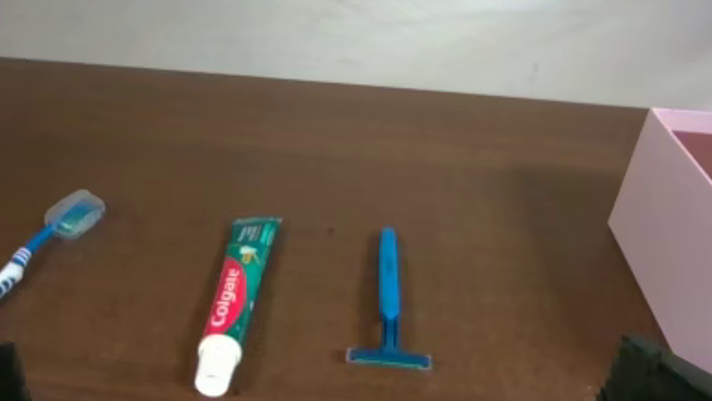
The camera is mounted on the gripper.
Q1. If I'm looking through this camera, how far away is pixel 109,320 in centimeters? Digits only.
A1. 32.5

Q2. Where along the depth axis is pixel 116,188, counting from the camera in centimeters? Digits only.
A2. 43.0

Q3. Find which of pixel 609,70 and pixel 241,282 lies farther from the camera.
A3. pixel 609,70

Q4. Depth reading at pixel 216,234 in centimeters? Digits only.
A4. 39.6

Q5. Pixel 216,234 from pixel 306,381, distance in centimeters? Digits only.
A5. 13.3

Q6. Distance of pixel 306,381 from camera < 56cm?
A6. yes

